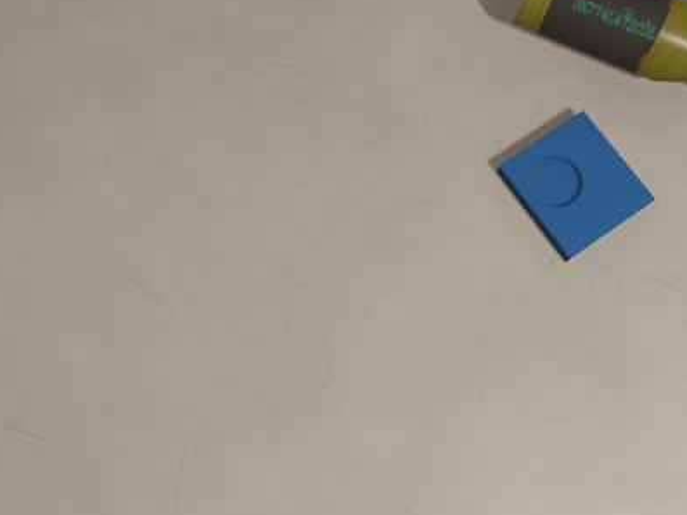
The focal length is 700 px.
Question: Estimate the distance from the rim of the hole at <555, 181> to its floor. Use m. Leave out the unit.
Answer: 0.003

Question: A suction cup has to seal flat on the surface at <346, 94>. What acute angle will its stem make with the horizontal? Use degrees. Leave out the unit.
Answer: 90

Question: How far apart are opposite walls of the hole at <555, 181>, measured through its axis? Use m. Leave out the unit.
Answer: 0.030

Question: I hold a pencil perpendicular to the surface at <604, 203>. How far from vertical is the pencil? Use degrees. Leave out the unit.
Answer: 0

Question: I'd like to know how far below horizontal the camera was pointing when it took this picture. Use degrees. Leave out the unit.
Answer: 77

